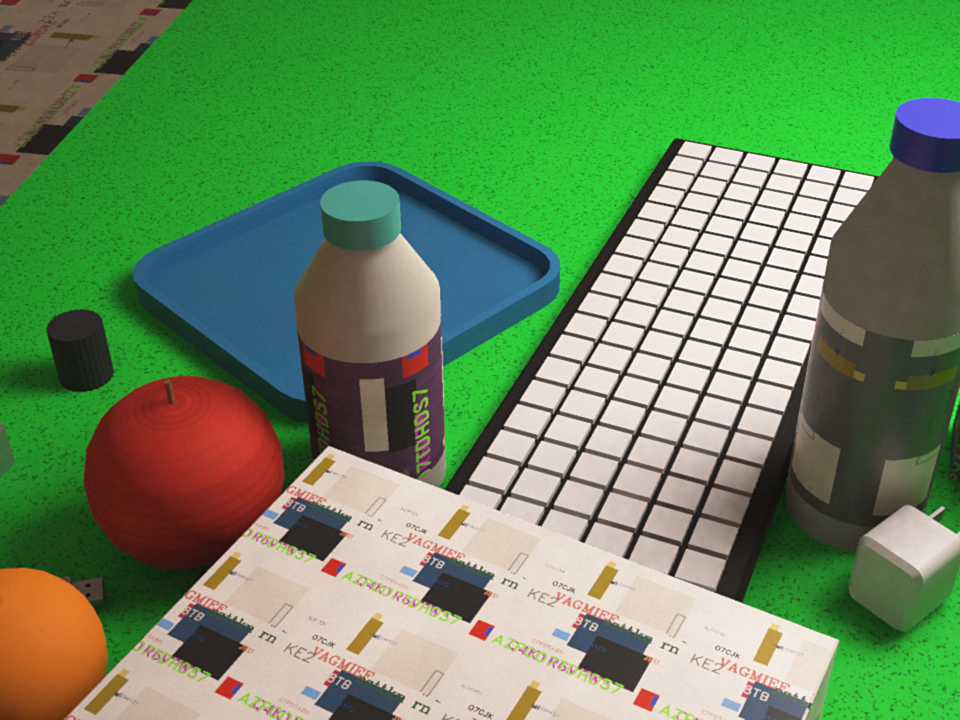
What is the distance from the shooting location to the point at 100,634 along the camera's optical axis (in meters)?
0.46

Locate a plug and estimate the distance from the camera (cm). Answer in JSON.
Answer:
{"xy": [905, 567], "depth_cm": 48.4}

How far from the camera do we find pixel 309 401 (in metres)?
0.54

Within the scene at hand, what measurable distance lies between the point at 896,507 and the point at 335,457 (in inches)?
8.79

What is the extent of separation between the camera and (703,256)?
0.68 m

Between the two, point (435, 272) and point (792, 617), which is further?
point (435, 272)

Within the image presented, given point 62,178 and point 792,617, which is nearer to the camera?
point 792,617

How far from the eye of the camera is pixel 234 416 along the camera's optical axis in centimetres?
50.6

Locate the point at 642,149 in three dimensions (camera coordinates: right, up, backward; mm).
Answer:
(100, 130, -807)

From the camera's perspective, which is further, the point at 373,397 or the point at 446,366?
the point at 446,366

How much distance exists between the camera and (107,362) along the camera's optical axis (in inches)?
24.64

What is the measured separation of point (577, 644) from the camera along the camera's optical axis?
42.7cm

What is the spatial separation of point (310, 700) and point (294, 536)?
0.07m

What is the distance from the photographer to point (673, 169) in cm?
75.3

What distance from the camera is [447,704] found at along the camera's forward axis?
40.9 centimetres

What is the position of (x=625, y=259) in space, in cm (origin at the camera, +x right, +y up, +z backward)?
(7.6, 5.2, -67.9)

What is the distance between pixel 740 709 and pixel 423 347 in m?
0.19

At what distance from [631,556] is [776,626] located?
0.09 meters
